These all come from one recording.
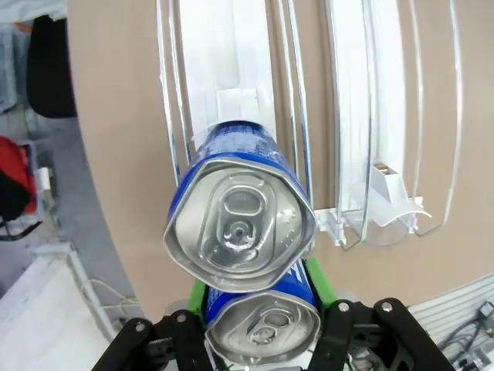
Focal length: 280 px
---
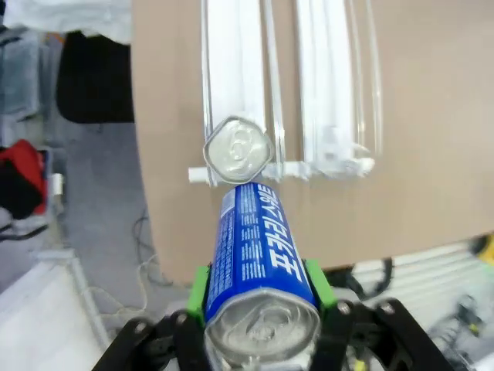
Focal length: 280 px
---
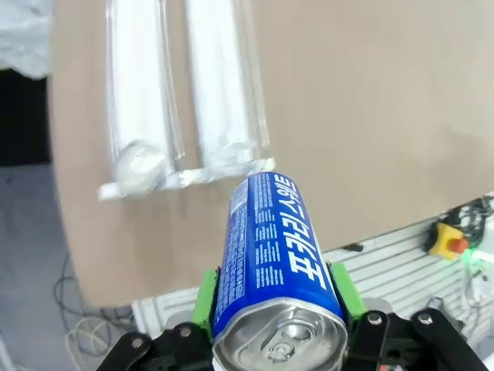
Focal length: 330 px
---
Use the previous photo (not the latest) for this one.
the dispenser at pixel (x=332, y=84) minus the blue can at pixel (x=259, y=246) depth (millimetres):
198
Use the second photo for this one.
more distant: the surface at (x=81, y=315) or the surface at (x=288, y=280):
surface at (x=81, y=315)
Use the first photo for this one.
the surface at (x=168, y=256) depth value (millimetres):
258
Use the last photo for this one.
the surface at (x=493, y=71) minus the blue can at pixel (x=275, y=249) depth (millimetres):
500
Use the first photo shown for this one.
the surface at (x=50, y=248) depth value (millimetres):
1241
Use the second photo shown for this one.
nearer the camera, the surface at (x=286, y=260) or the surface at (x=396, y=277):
surface at (x=286, y=260)
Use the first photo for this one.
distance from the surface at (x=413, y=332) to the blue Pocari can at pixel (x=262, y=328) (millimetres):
60
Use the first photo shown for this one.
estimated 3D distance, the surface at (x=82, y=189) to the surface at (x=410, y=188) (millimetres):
1309
